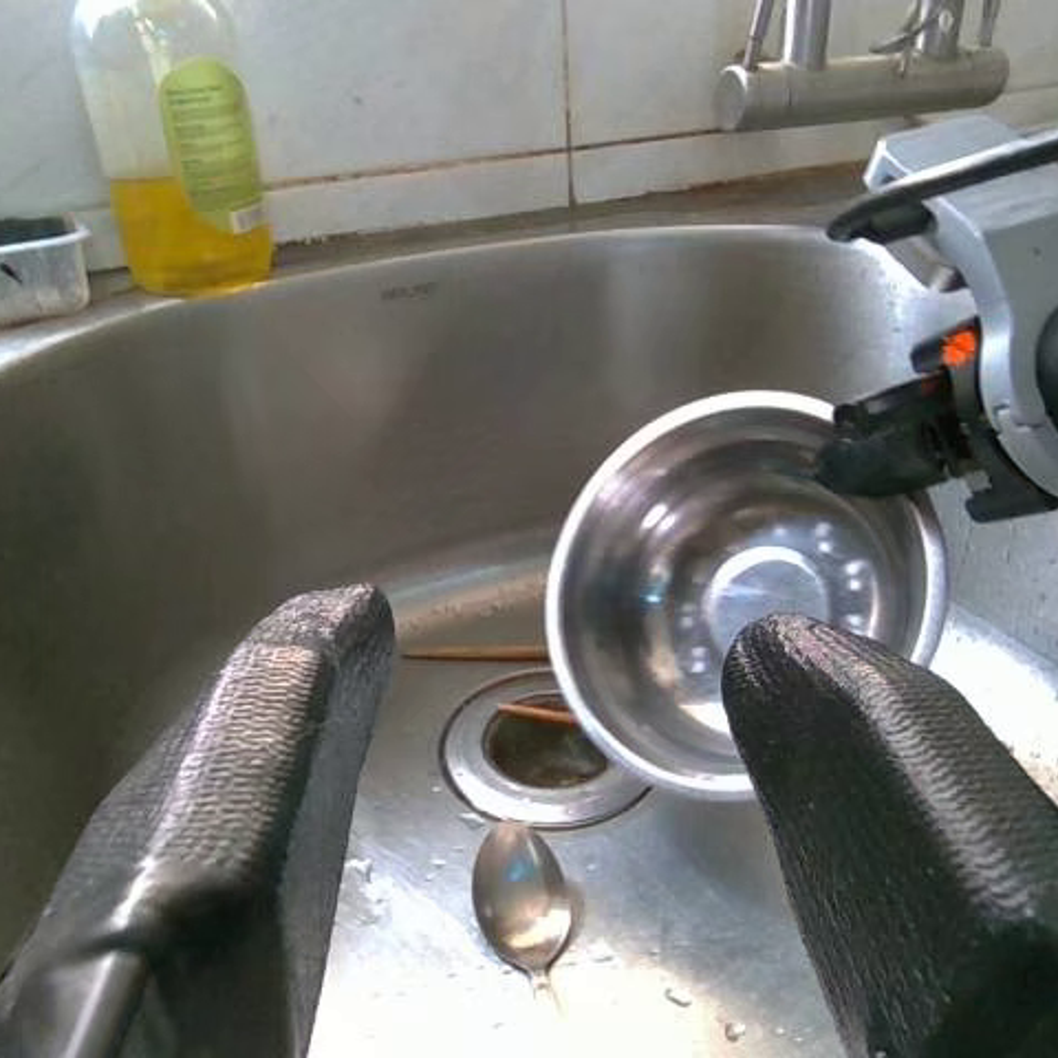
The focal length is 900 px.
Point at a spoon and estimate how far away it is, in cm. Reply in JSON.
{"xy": [521, 887], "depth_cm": 33.0}
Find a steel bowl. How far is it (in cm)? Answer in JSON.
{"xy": [706, 530], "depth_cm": 35.9}
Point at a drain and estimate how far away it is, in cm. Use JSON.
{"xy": [530, 770], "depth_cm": 41.2}
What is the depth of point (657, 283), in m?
0.474
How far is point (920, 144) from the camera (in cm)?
23.9
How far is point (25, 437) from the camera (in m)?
0.334
